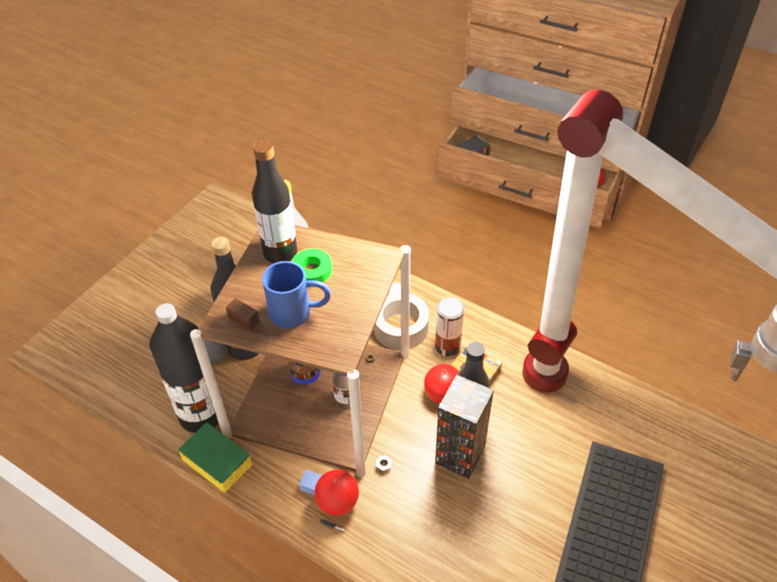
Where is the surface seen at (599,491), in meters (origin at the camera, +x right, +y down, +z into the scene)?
(0.370, 0.352, 1.415)

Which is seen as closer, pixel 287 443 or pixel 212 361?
pixel 287 443

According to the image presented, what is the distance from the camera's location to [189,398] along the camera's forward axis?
143.2 cm

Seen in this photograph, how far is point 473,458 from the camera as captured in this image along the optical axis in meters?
1.404

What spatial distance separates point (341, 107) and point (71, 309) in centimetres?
176.1

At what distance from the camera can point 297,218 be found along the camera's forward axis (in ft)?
5.176

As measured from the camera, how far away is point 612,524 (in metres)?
1.375

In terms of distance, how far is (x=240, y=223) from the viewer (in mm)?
1886

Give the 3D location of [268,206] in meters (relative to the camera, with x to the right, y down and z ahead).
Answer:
(-0.190, -0.134, 1.275)

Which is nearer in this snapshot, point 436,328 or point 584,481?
point 584,481

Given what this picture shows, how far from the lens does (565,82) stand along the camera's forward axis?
2471 millimetres

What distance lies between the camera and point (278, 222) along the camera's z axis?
130.5 centimetres

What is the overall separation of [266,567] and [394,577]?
77.1 centimetres

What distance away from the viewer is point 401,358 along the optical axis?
63.62 inches

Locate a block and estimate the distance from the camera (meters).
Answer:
(243, 314), 1.268 meters

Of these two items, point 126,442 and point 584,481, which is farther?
point 126,442

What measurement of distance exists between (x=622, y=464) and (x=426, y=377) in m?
0.387

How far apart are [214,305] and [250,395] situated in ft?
0.998
